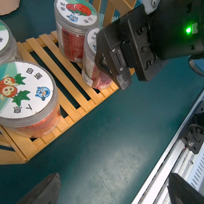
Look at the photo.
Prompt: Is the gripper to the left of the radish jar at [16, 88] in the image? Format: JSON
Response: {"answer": false}

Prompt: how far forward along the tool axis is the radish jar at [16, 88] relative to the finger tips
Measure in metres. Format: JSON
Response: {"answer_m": 0.071}

